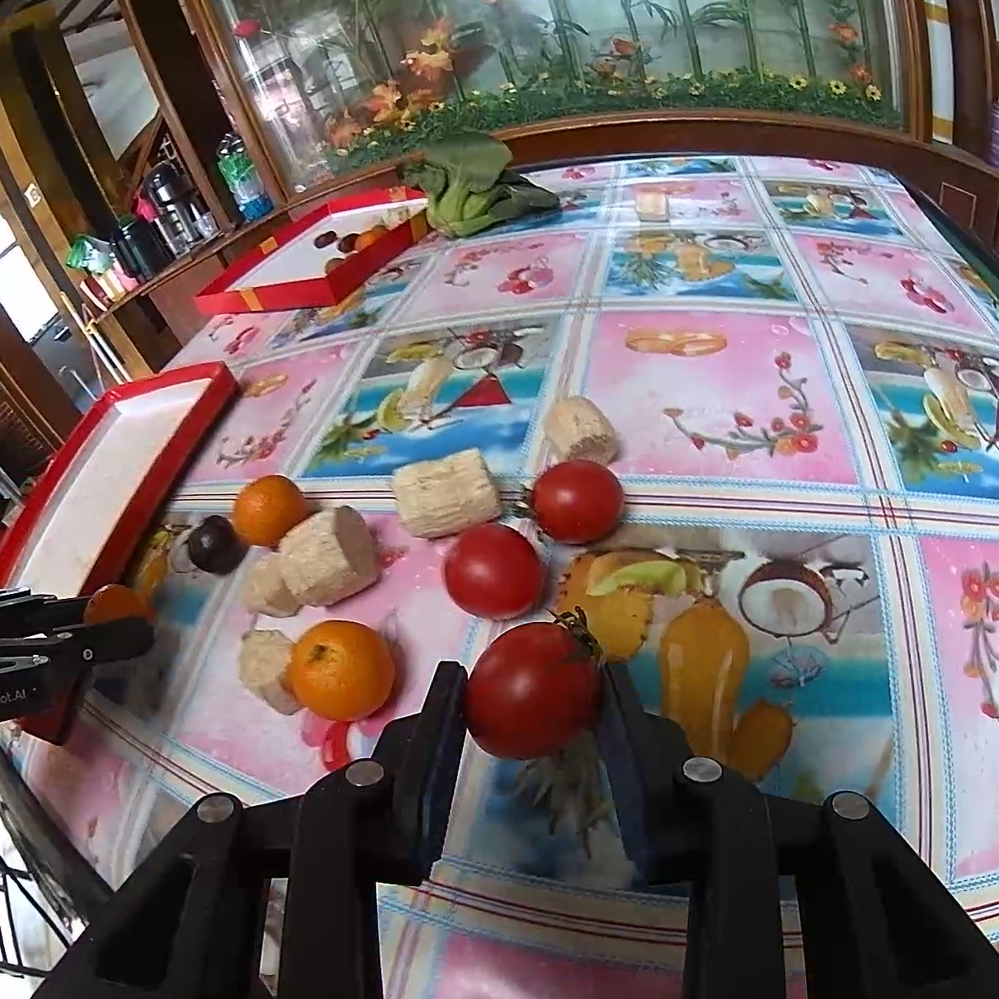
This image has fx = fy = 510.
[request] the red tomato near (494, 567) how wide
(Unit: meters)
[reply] 0.032m
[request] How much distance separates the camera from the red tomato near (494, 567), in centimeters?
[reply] 15.8cm
